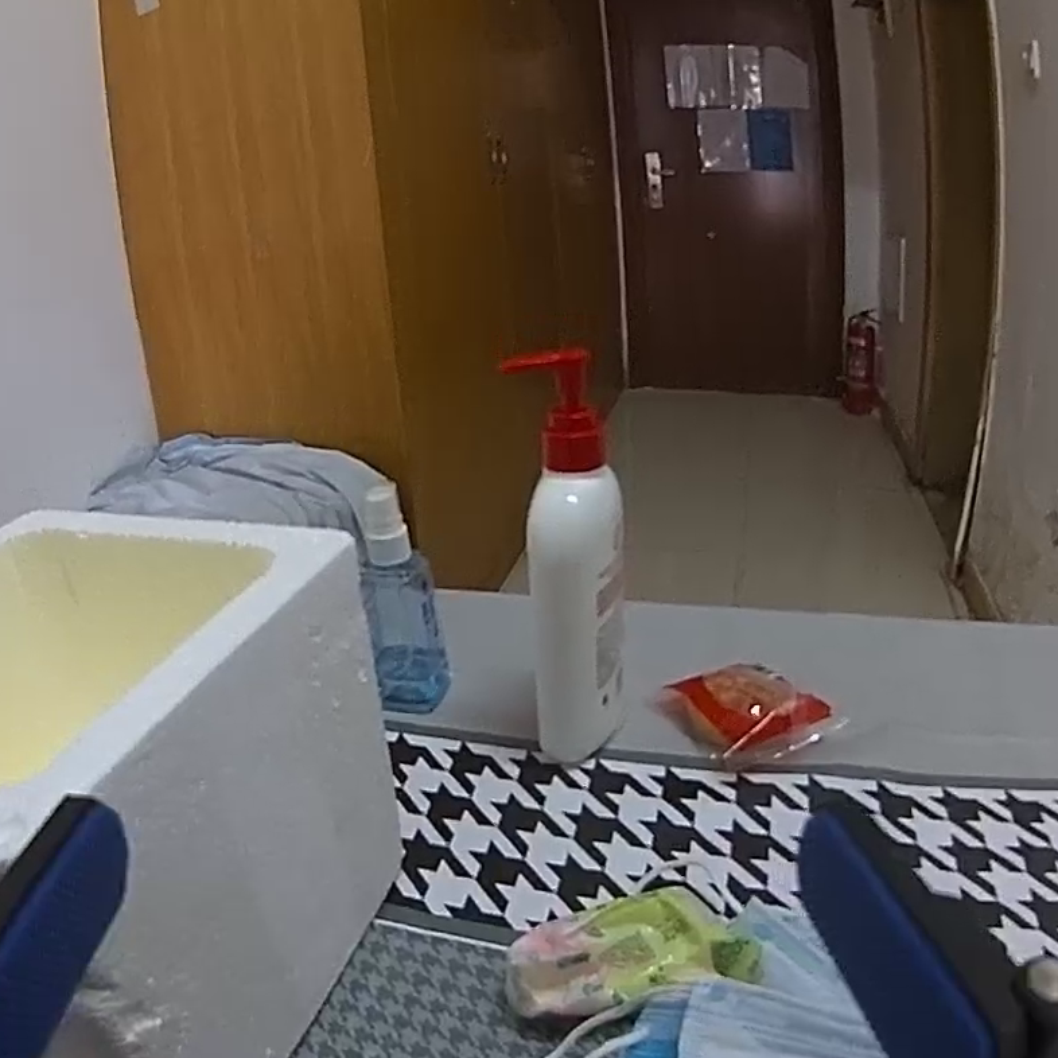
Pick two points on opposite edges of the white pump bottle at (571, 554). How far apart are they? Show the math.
Real size ≈ 4.6 cm
Edges: (525, 559), (624, 550)
Size in pixels = √((624 − 525)² + (559 − 550)²) = 99 px
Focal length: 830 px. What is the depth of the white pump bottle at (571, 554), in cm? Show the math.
Depth = focal length × real size / size in pixels = 830 × 4.6 / 99 = 38.6 cm
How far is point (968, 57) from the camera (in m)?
1.77
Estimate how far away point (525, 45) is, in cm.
202.9
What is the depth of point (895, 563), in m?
2.06
